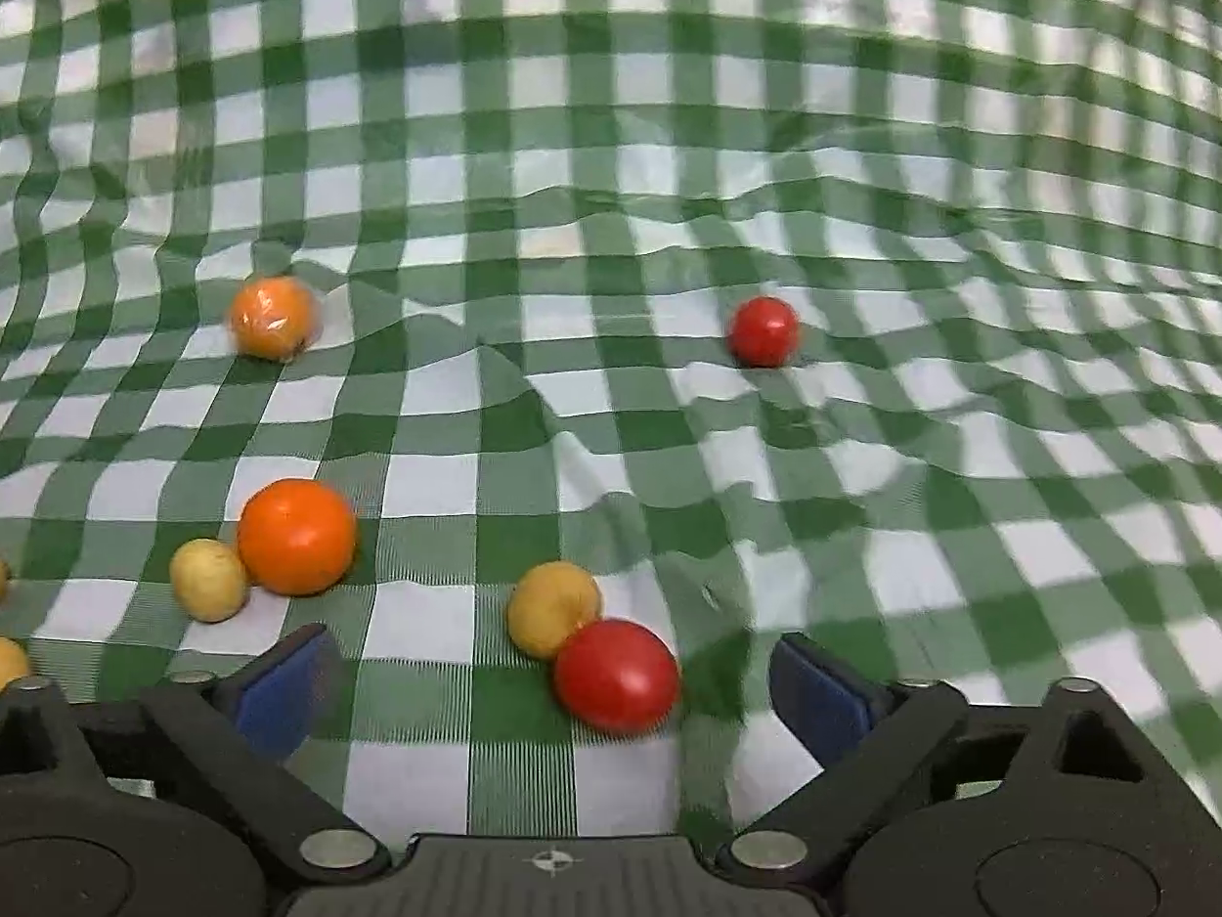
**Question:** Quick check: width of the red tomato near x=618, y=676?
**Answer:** 32 millimetres.

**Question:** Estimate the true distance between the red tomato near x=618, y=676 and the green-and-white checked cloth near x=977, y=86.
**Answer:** 436 millimetres.

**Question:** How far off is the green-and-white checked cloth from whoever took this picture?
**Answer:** 368 millimetres.

